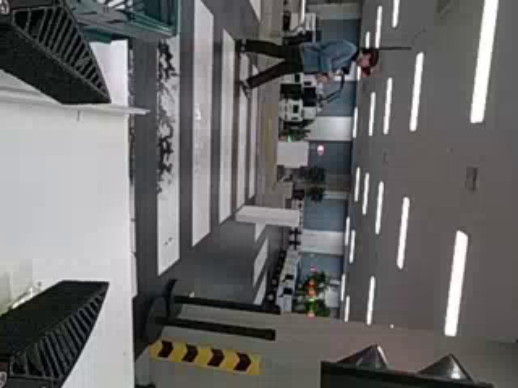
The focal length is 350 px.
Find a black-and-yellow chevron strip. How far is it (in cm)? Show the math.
Location: (232, 361)
Endpoints: (151, 348), (259, 366)
Apparent span = √((259 - 151)² + (366 - 348)²) = 109 px
Physical span ≈ 77.7 cm
Distance = focal length × physical span / apparent span = 350 × 77.7 / 109 = 249.5 cm
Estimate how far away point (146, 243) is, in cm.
238.1
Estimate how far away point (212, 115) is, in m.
3.694
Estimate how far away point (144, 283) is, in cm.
239.9
